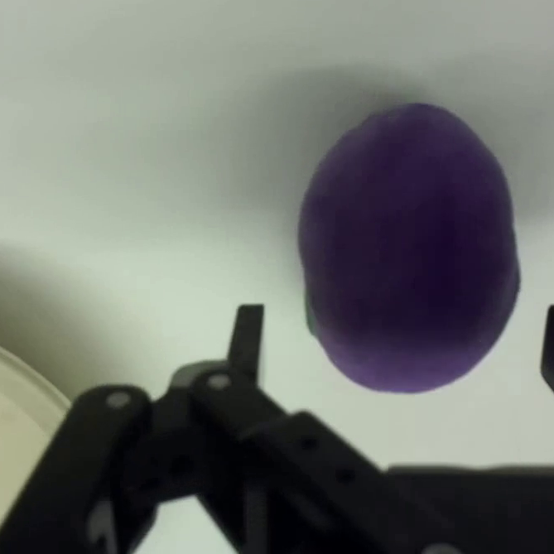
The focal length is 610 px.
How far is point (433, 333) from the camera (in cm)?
15.5
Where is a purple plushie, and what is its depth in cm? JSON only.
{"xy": [410, 247], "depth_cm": 15.2}
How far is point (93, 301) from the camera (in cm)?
23.2
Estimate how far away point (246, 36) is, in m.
0.197
